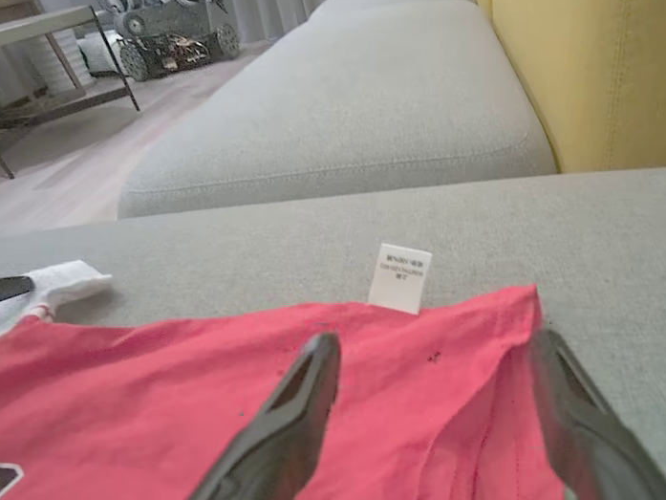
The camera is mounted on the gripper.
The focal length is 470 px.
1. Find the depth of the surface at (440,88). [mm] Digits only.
652
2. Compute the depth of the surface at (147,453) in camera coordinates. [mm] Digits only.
204
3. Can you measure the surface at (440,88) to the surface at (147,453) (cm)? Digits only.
58.6
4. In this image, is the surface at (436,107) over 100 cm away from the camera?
nope
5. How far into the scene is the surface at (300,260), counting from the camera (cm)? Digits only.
31.5
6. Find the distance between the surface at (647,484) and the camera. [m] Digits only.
0.058
